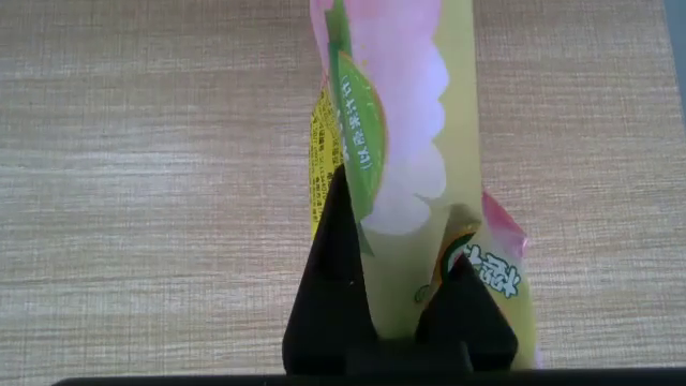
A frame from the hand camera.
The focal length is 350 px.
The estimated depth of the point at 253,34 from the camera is 19.7 cm.
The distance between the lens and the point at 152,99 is 19.1 cm.
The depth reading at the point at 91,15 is 19.7 cm.
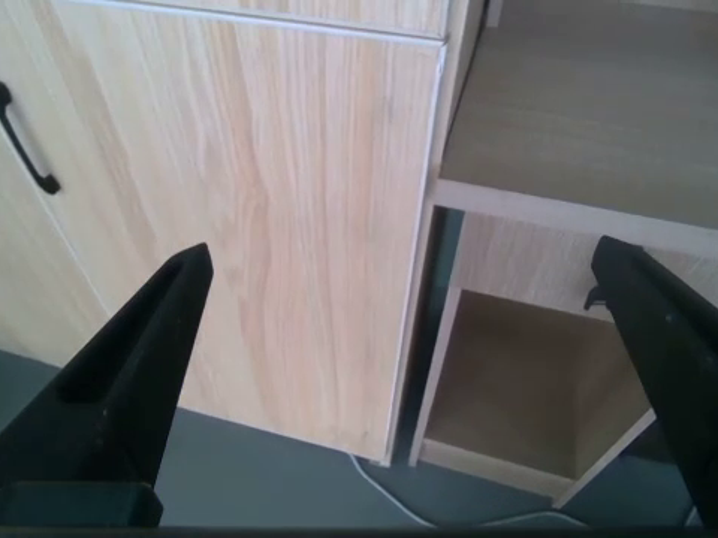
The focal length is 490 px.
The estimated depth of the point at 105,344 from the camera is 9.2 cm.
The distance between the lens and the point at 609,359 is 79.4 cm.
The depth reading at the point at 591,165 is 43.4 cm.
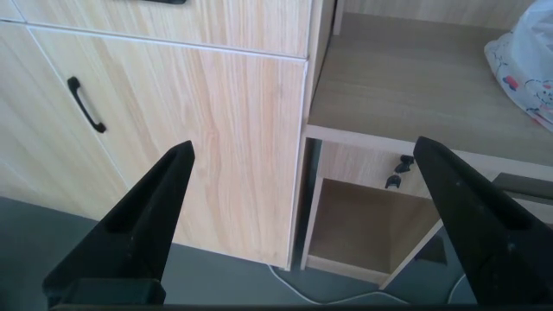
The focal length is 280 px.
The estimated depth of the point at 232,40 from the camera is 38.3 cm.
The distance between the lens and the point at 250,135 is 51.2 cm.
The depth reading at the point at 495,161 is 42.1 cm.
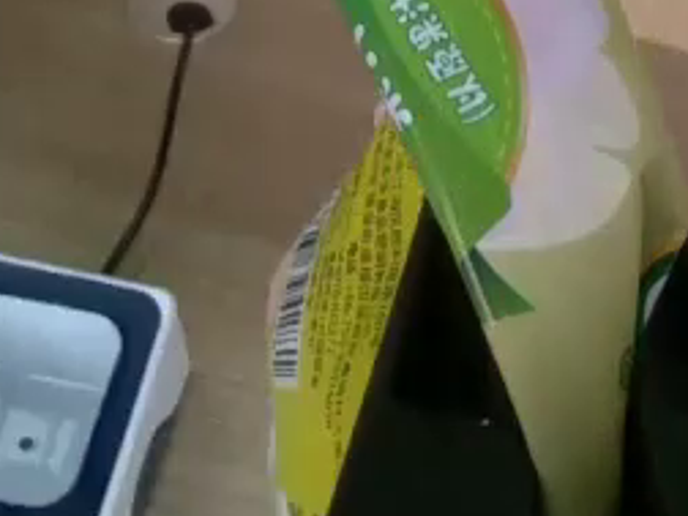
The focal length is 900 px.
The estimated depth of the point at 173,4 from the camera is 49.7 cm.
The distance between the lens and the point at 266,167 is 45.0 cm.
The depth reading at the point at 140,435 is 32.0 cm.
